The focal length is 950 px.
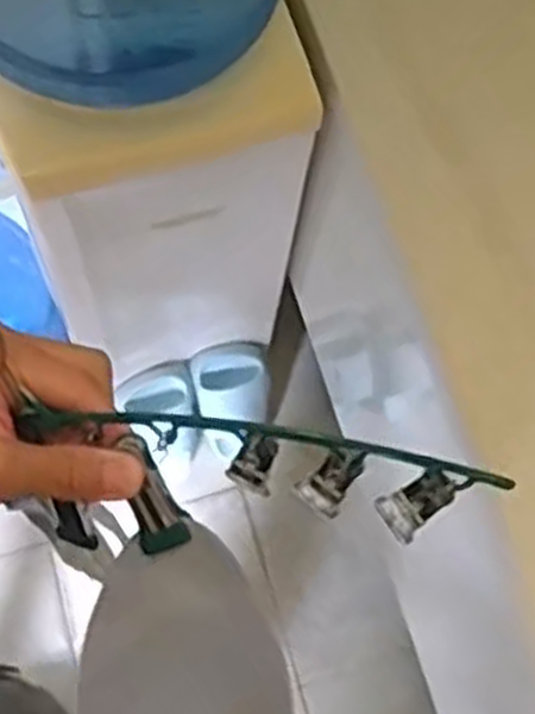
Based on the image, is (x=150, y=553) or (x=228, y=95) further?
(x=228, y=95)

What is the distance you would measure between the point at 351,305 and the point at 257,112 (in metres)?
0.513

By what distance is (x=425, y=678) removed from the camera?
4.587 ft

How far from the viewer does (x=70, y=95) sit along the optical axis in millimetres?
699

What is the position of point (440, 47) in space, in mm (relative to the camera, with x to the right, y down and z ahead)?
(157, -281, 849)

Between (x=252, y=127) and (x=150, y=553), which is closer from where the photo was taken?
(x=150, y=553)

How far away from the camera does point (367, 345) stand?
4.216 ft

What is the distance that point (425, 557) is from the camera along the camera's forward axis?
1.454 metres

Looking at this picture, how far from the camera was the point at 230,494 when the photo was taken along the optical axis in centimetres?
145.1

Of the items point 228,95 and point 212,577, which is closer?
point 212,577

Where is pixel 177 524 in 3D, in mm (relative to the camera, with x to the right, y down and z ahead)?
(-38, 70, 404)

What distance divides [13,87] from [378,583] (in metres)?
0.952

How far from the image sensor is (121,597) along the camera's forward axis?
1.368 feet

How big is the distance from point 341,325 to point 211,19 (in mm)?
683

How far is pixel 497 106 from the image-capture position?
87.2 centimetres

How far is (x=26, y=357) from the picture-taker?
1.282 ft

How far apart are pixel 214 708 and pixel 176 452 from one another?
997 millimetres

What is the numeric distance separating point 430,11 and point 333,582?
2.820 feet

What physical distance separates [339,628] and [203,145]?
87.3 centimetres

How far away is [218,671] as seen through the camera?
16.10 inches

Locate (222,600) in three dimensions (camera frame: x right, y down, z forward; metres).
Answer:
(-0.019, 0.103, 0.413)
